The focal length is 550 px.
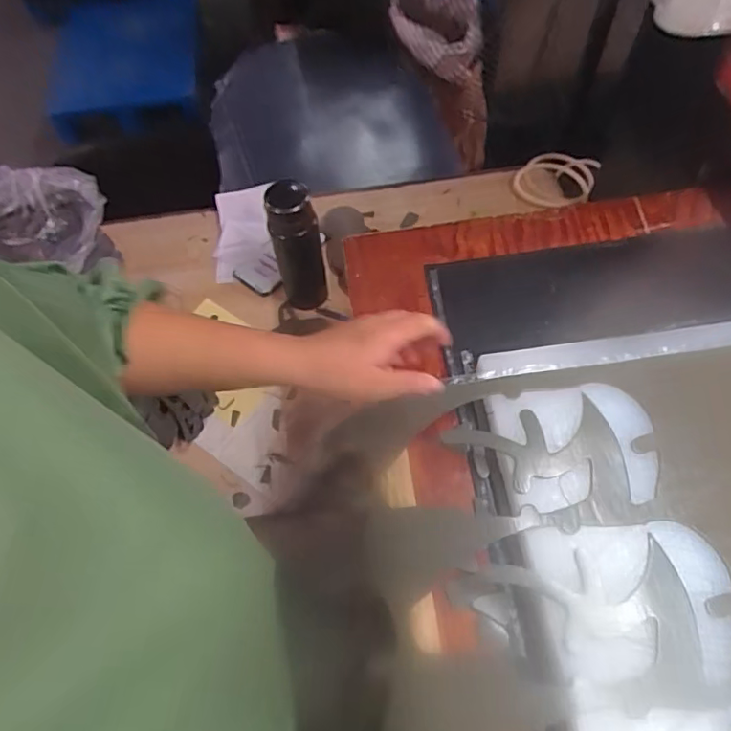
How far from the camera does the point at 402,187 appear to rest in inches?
41.62

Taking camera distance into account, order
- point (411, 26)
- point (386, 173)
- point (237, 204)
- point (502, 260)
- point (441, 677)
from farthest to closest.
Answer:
point (411, 26) → point (386, 173) → point (237, 204) → point (502, 260) → point (441, 677)

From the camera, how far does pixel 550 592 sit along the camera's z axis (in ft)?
1.361

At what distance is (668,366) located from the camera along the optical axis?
495mm

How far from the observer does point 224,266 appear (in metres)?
0.987

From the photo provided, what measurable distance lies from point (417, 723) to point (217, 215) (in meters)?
0.890

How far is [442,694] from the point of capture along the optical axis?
39.6cm

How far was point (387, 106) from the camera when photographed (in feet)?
4.837

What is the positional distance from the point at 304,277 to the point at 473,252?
0.333 metres

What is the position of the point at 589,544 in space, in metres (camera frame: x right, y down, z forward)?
(0.176, 0.141, 0.429)

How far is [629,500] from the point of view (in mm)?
443

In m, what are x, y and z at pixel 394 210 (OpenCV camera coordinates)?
(0.057, -0.306, 1.073)

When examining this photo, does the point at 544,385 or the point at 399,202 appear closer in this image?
the point at 544,385

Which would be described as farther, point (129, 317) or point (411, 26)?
point (411, 26)

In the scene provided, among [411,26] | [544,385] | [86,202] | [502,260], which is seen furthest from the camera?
[411,26]

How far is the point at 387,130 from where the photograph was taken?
1.477 m

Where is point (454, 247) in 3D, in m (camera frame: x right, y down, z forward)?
(0.103, -0.137, 0.634)

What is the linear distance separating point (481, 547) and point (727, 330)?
0.321 m

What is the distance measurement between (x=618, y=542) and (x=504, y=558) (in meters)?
0.090

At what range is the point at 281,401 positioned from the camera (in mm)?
826

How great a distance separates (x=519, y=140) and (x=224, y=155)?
2.799 ft

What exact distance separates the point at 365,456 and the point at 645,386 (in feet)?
0.844

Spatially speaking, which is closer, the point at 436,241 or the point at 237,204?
the point at 436,241
